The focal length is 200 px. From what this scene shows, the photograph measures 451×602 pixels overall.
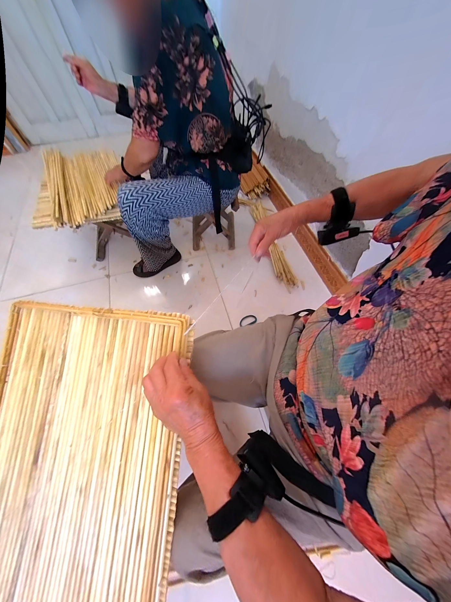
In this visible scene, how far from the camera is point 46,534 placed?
0.302 m

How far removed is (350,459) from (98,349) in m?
0.383

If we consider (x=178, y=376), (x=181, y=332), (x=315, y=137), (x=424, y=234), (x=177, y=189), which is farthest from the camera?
(x=315, y=137)

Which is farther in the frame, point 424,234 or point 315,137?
point 315,137

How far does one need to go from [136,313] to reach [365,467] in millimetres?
342

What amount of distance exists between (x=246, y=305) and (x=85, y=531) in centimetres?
73.6

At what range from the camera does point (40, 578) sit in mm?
290

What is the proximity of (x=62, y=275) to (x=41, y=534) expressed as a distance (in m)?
0.920

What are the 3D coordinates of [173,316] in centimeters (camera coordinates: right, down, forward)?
(-8.8, 2.7, 33.4)

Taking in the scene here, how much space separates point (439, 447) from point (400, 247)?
0.171 metres

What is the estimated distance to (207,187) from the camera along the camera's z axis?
71.0 cm

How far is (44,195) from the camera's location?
82.0cm

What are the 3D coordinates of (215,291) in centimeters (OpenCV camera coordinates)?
(-4.4, -4.5, 90.7)

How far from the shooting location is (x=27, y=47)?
3.432 ft

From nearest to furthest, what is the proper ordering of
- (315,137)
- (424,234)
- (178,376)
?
(424,234), (178,376), (315,137)

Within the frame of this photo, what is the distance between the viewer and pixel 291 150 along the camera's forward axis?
2.912 feet

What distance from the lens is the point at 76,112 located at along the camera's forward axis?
128.5cm

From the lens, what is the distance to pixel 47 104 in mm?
1229

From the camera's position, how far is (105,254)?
981mm

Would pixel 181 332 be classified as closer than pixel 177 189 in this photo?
Yes

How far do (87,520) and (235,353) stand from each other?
33.6cm

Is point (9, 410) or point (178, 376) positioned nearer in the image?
point (178, 376)

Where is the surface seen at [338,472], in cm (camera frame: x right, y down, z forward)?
(10.7, 16.2, 18.6)
